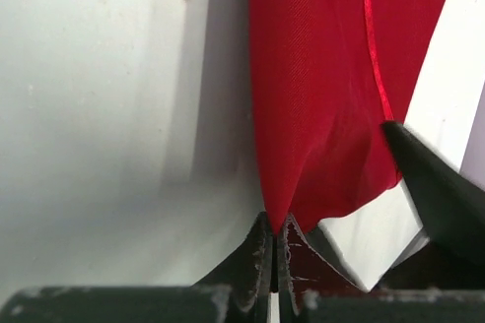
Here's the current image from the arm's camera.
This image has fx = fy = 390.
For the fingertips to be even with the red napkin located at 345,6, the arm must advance 9.4 cm.
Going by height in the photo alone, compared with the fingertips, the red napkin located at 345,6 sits higher.
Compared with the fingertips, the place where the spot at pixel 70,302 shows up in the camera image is lower.
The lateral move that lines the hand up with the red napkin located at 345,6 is 3.3 cm right.
